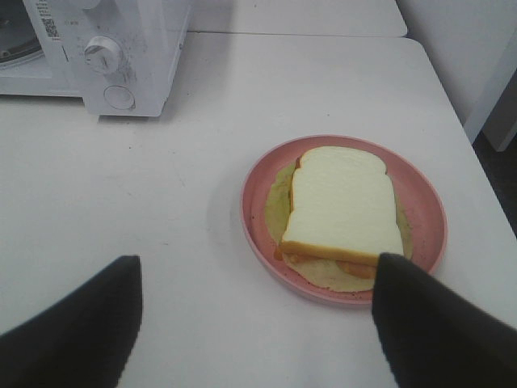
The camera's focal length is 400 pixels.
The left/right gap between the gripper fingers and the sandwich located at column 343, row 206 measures 8.5 cm right.
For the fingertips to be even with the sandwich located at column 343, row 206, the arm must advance 24.1 cm.
